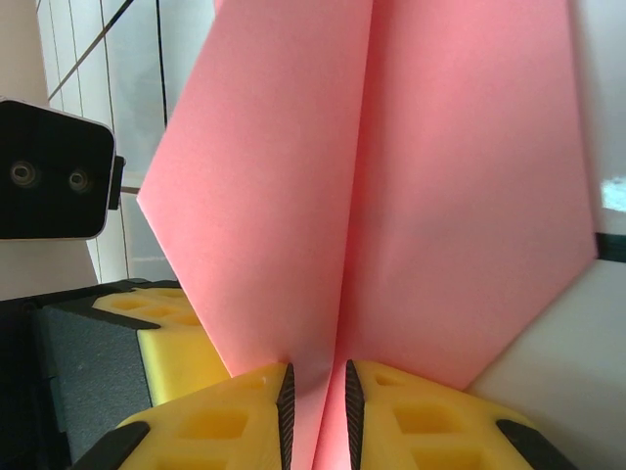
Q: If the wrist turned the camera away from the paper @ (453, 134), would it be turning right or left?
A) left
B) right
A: A
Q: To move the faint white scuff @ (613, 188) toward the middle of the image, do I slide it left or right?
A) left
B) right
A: A
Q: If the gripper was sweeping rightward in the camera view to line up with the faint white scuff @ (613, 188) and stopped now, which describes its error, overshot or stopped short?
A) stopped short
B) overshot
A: A
